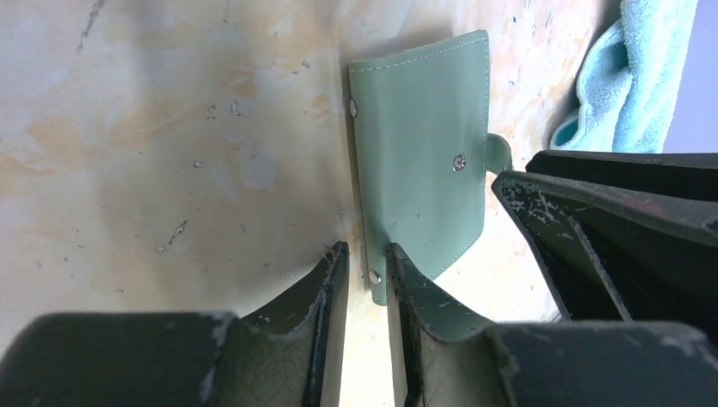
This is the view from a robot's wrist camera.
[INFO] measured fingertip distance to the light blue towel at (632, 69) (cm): 29
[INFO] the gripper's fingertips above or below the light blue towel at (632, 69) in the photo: below
